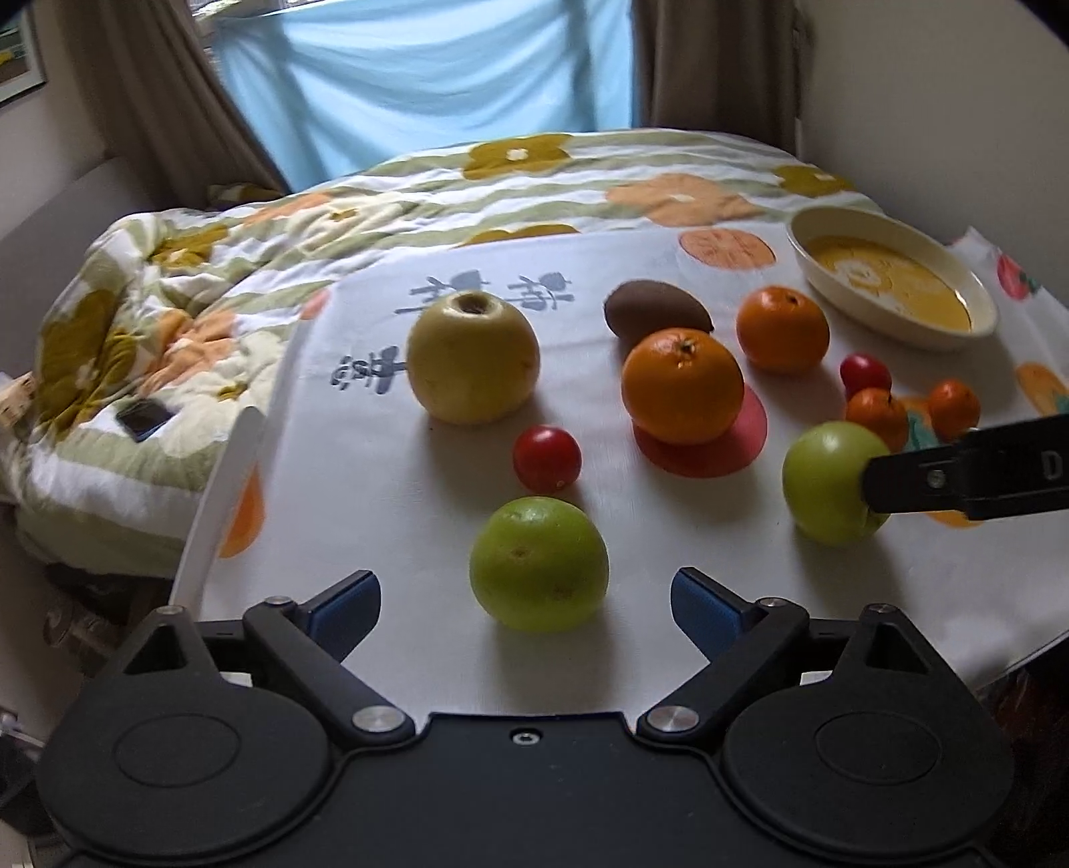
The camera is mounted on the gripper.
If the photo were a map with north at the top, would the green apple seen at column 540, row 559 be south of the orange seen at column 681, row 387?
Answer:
yes
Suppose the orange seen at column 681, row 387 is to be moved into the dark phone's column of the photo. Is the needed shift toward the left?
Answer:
yes
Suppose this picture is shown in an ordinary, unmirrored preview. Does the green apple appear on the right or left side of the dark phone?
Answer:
right
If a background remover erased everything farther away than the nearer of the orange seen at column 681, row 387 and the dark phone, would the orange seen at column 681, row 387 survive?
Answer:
yes
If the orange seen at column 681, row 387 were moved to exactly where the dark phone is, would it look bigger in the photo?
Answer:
no
